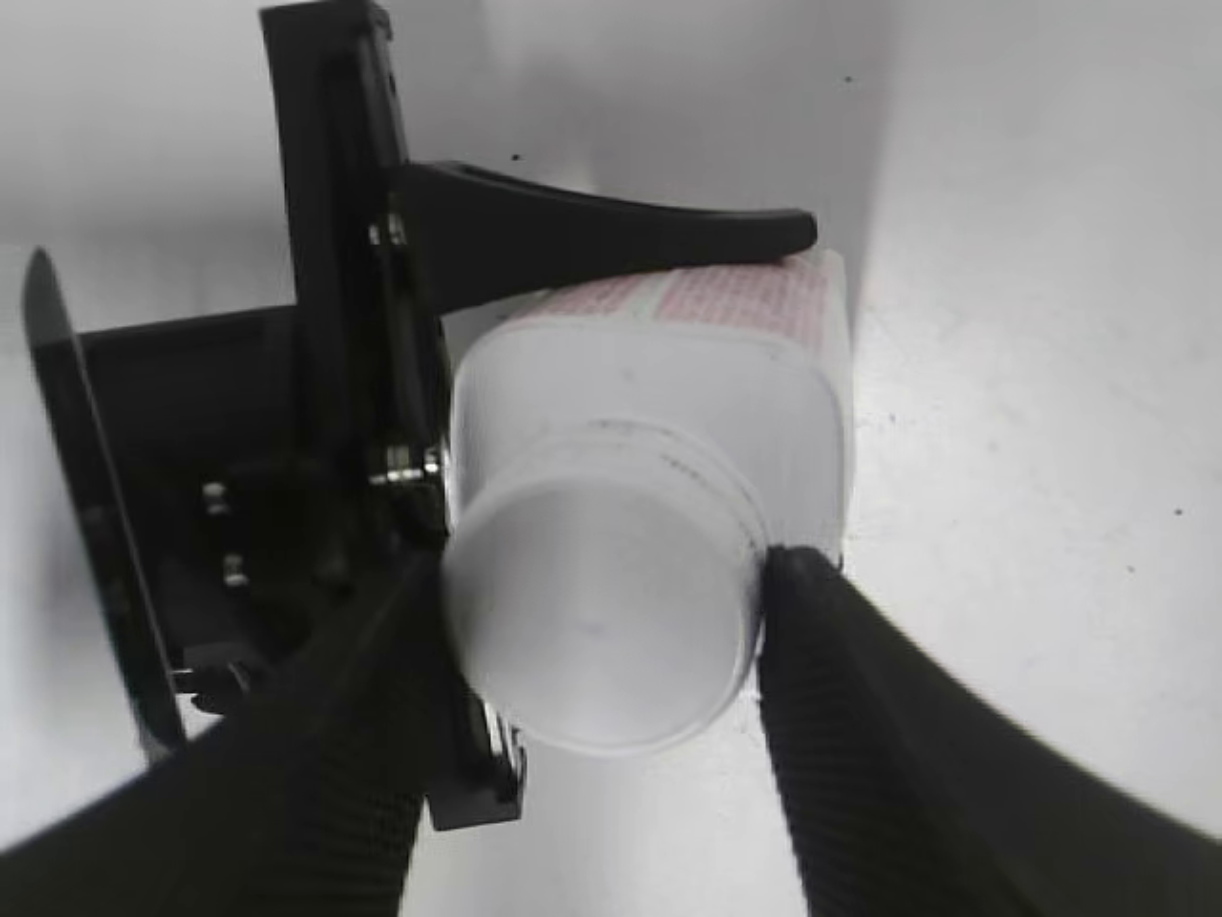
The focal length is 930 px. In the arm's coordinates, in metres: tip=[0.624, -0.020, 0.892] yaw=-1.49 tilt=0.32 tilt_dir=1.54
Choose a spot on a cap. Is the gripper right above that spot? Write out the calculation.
Cap: pixel (596, 616)
Spot straight below the gripper: (606, 619)
Gap right in the image ≈ 0.003 m
Gap up in the image ≈ 0.010 m
Image right, in the arm's axes = (cos(yaw), sin(yaw)) = (cos(-1.49), sin(-1.49)) = (0.081, -0.997)
Image up, in the arm's axes = (-sin(yaw), cos(yaw)) = (0.997, 0.081)
Move = gap right × image right + gap up × image up = 0.003 × (0.081, -0.997) + 0.010 × (0.997, 0.081) = (0.010, -0.002) m
New position = tip + move = (0.624, -0.020) + (0.010, -0.002) = (0.634, -0.022) m
Distance to move = √(0.010² + (-0.002)²) = 0.010 m
Lined up (within 0.02 m)? 0.010 < 0.02, so yes
